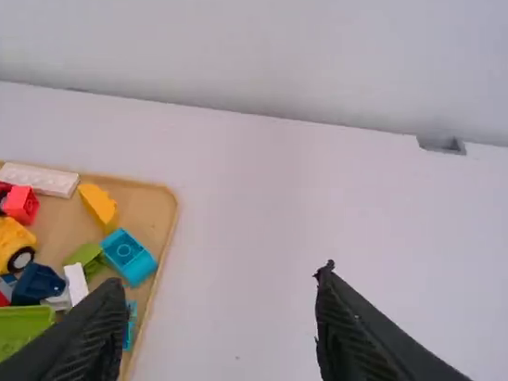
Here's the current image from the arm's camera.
If the robot picked up the blue block at pixel x=123, y=251 and carried it over to the white block at pixel x=51, y=182, would it move up or down in the image?
(A) up
(B) down
Answer: (A) up
which way do i move the gripper sideways to line up with the blue block at pixel x=123, y=251?
(A) right
(B) left
Answer: (B) left
What horizontal direction in the frame should the white block at pixel x=51, y=182 be shifted so that it lines up with the gripper?
(A) right
(B) left
Answer: (A) right
Which sideways direction should the gripper take to line up with the yellow block at pixel x=98, y=204?
(A) right
(B) left
Answer: (B) left
